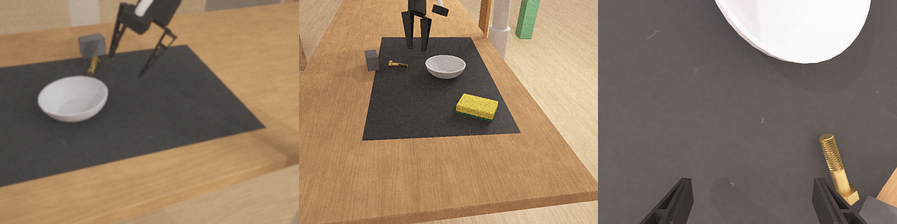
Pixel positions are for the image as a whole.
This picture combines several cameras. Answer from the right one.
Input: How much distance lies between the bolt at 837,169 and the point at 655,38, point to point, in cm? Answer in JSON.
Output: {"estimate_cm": 16.4}
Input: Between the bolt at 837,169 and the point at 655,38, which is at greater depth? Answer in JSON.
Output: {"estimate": "bolt at 837,169"}
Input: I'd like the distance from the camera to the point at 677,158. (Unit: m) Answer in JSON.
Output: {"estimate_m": 0.138}
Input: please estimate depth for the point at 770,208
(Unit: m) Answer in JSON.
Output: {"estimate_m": 0.165}
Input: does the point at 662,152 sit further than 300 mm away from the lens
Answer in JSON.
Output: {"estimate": false}
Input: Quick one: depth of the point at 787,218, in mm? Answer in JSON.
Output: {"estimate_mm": 172}
